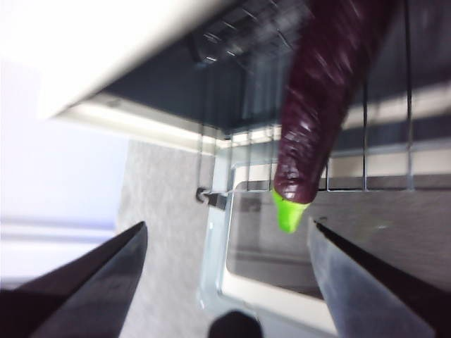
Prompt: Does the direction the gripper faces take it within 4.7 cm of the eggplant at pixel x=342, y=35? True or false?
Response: False.

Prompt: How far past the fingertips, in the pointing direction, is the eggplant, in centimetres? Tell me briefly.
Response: 5.5 cm ahead.

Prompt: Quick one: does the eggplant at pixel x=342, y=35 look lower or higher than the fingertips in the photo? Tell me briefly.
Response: The eggplant at pixel x=342, y=35 is higher in the photo.

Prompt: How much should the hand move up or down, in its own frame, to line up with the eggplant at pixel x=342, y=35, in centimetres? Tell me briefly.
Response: The gripper should go 7.7 cm up.

